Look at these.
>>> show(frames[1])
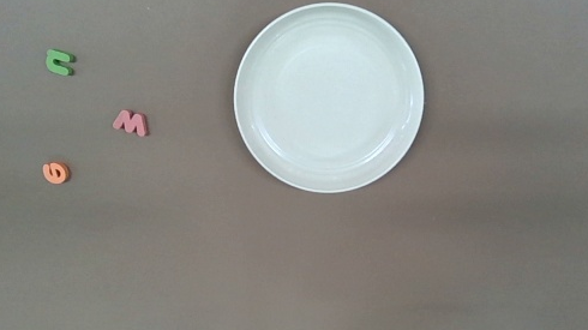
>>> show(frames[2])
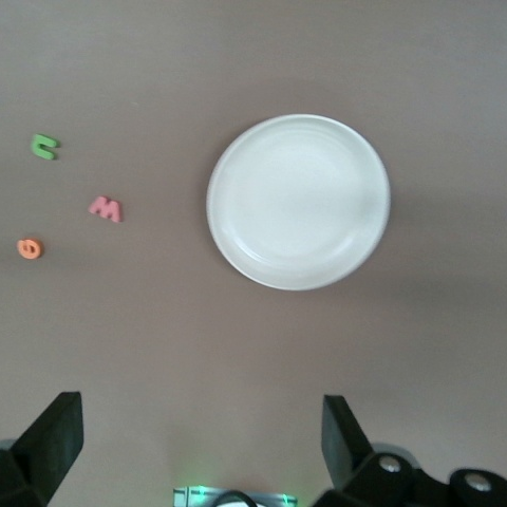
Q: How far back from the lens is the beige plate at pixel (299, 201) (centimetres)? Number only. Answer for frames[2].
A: 47
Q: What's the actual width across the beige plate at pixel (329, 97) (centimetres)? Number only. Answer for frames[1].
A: 20
